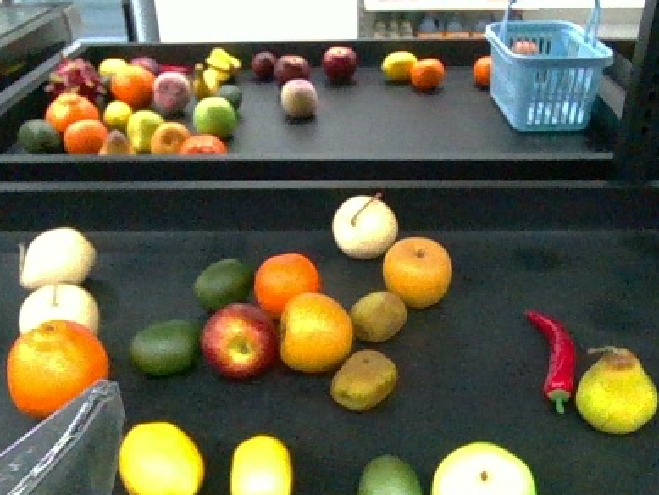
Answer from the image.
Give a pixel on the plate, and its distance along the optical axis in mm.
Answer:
I can't tell, because I don't see any plate.
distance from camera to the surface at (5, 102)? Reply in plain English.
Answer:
The depth of the surface at (5, 102) is 1363 mm.
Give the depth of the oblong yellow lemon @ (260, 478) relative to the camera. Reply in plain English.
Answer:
The range from the camera to the oblong yellow lemon @ (260, 478) is 560 mm.
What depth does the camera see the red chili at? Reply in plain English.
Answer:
From where the picture was taken, the red chili is about 717 mm away.
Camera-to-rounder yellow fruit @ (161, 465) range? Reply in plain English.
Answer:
Along the camera's viewing axis, the rounder yellow fruit @ (161, 465) is 567 mm out.
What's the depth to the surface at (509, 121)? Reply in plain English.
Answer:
The surface at (509, 121) lies at roughly 1491 mm from the camera.
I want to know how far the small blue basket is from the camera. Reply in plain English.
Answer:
The picture puts the small blue basket at a depth of 1393 mm.
